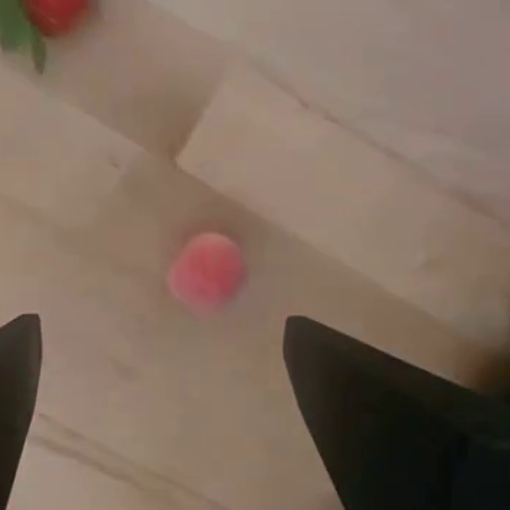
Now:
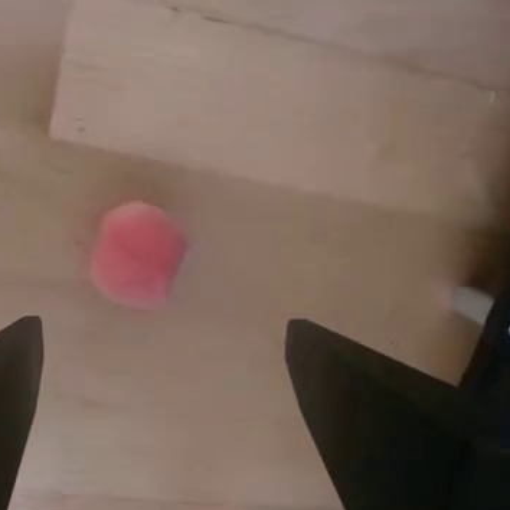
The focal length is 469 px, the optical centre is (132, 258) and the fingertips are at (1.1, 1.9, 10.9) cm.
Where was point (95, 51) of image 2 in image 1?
[232, 113]
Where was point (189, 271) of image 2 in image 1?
[241, 299]
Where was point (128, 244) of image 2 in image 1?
[203, 262]
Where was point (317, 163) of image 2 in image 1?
[372, 253]
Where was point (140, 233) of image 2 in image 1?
[215, 257]
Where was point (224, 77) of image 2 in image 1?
[322, 165]
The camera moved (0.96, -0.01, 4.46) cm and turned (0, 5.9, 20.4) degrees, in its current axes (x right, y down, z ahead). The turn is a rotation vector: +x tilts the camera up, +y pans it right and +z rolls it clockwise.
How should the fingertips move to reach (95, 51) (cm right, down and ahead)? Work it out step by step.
Match in image 1: (232, 113)
Lens distortion: small
With the camera's turn undone = (232, 113) rotated by (0, -5.9, -20.4) degrees = (128, 97)
Shift in y = 97 - 51 = 46 px
Pixels from centre = 97 - 258 = -161 px
Depth = (focal length * move down - pixels from centre * move ahead) / shift = (469 * (-0.01) - (-161) * 4.46) / 46 = (-4.69 - (-718.06)) / 46 = 713.37 / 46 = 15.5 cm
Right of the camera = (x - centre x) * depth / focal length = (95 - 132) * 15.5 / 469 = -1.2 cm
Down from the camera = (y - centre y) * depth / focal length = (51 - 258) * 15.5 / 469 = -6.8 cm
From the fingertips = (right, down, depth) - fingertips = (-1.2, -6.8, 15.5) - (1.1, 1.9, 10.9) = (-2.3, -8.7, 4.6) cm
Between the fingers? no
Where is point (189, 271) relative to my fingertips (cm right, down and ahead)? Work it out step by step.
Match in image 1: (241, 299)
Lens distortion: small, but the point shifts too little to triangulate reliably
Estimated depth ~ 17.3 cm
Right of the camera = (x - centre x) * depth / focal length = (189 - 132) * 17.3 / 469 = 2.1 cm
Down from the camera = (y - centre y) * depth / focal length = (271 - 258) * 17.3 / 469 = 0.5 cm
From the fingertips = (right, down, depth) - fingertips = (2.1, 0.5, 17.3) - (1.1, 1.9, 10.9) = (1.0, -1.4, 6.4) cm
Between the fingers? no
